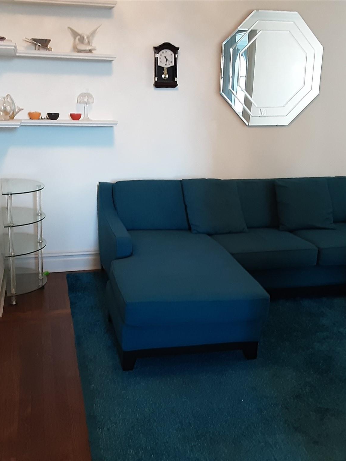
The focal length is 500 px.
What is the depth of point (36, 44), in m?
3.715
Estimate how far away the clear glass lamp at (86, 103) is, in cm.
395.0
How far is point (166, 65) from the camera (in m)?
4.023
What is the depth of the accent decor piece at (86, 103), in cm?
395.0
